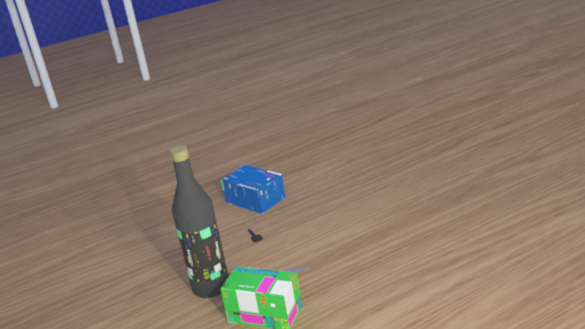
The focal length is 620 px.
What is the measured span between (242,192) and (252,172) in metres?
0.066

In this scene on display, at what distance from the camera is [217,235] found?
1.161 metres

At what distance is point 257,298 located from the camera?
42.04 inches

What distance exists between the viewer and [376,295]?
113.7 centimetres

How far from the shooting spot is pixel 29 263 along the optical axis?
139.2 cm

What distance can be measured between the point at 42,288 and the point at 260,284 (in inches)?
20.47

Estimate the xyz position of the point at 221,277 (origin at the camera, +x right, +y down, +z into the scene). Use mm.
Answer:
(-137, 217, 1188)

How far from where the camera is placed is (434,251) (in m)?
1.232

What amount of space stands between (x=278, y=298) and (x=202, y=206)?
8.49 inches

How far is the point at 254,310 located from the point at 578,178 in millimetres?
799

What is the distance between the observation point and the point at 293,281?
3.569ft

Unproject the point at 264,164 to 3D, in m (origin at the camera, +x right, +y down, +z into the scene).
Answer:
(-0.077, 0.001, 1.679)

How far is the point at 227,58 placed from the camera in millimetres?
2650

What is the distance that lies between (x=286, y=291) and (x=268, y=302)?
3.7 centimetres

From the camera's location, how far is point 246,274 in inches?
43.83

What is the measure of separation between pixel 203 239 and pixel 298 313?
8.58 inches

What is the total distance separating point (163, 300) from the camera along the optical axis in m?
1.204

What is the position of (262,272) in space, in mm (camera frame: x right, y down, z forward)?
(-54, 193, 1113)
